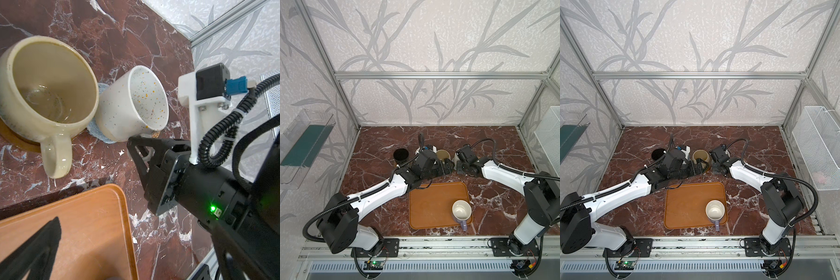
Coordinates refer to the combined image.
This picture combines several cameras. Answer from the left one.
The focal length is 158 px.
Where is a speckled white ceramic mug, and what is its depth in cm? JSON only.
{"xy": [130, 104], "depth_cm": 19.3}
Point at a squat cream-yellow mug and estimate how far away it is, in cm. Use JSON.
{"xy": [45, 92], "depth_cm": 23.0}
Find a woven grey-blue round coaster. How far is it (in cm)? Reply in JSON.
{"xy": [92, 132], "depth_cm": 27.4}
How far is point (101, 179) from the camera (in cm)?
27.8
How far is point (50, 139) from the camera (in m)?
0.16
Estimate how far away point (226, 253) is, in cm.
8.1
